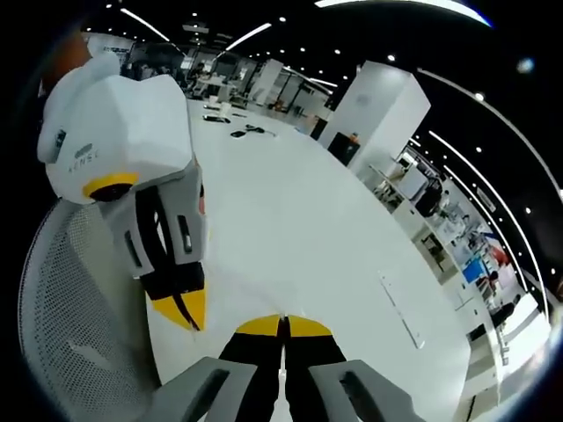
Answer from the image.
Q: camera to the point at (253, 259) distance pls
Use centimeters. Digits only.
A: 35.7
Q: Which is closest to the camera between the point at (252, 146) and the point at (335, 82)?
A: point at (252, 146)
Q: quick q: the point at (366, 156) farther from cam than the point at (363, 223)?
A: yep
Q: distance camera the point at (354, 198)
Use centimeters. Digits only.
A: 90.3
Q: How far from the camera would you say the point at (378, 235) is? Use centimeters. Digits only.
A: 72.6
